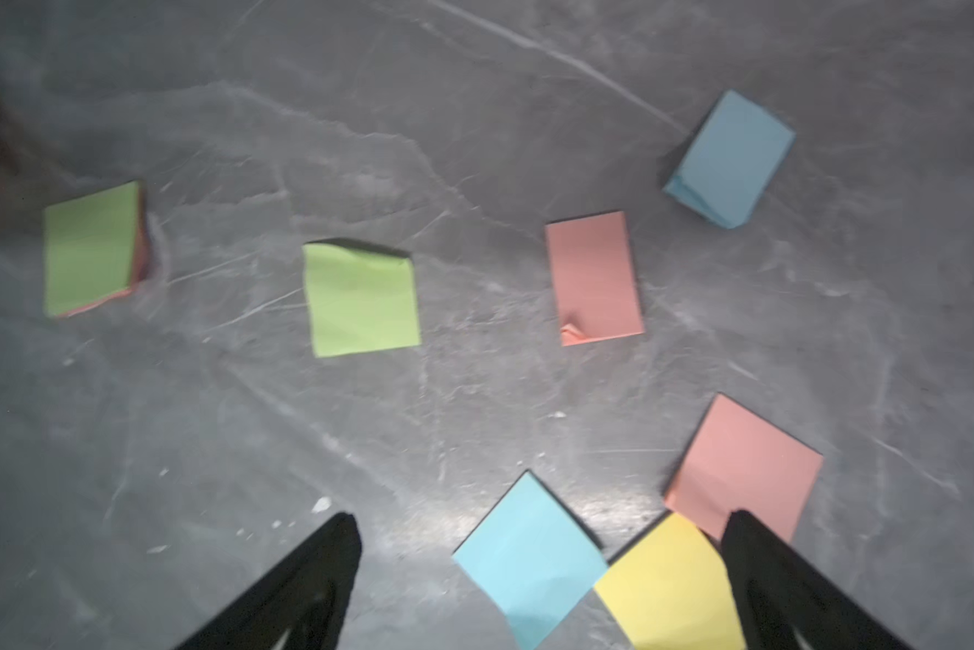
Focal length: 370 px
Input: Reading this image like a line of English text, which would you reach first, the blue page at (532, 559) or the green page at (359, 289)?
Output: The green page
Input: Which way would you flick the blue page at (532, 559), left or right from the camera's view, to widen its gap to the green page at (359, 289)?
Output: Right
